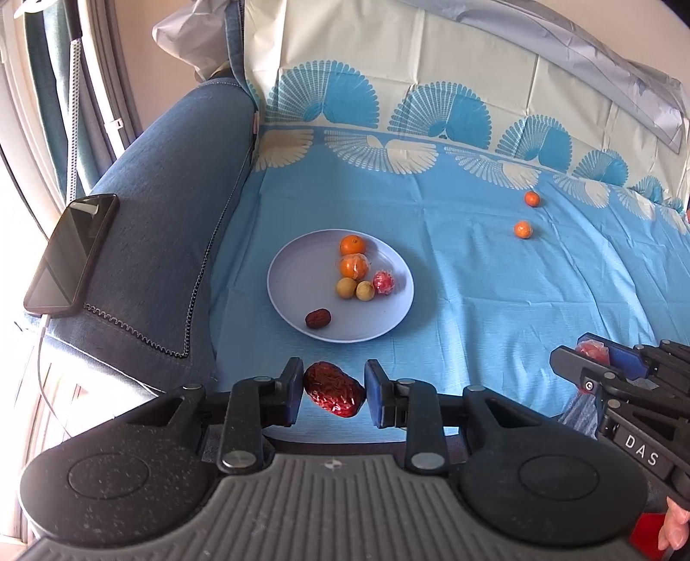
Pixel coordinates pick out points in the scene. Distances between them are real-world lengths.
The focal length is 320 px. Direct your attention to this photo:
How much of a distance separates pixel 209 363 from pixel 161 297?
0.09m

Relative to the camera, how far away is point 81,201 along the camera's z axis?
0.958 ft

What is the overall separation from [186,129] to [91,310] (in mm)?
361

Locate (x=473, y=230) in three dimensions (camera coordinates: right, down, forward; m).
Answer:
(0.258, -0.108, 0.560)

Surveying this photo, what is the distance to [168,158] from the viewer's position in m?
0.39

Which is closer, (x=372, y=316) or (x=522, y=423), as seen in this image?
(x=522, y=423)

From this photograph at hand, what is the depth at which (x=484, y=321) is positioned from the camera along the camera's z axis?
43.2 cm

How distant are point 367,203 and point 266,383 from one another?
20.84 inches

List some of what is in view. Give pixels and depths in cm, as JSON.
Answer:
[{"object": "phone", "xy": [71, 255], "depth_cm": 24.7}, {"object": "wrinkled red date", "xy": [333, 389], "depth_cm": 13.1}, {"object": "armrest", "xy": [173, 216], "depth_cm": 35.4}, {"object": "plate", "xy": [293, 276], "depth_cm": 45.4}]

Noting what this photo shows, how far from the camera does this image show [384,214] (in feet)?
1.87

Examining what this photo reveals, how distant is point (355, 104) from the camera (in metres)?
0.67

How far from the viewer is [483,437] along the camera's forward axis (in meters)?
0.07

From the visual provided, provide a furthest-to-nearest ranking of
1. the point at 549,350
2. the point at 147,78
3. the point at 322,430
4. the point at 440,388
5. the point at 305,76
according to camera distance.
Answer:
the point at 147,78 > the point at 305,76 > the point at 549,350 > the point at 440,388 > the point at 322,430

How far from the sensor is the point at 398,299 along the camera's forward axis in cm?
43.9

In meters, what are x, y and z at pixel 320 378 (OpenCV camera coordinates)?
(-0.007, 0.039, 0.134)

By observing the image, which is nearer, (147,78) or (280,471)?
(280,471)

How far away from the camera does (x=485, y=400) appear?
87 millimetres

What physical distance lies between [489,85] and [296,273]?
67.6cm
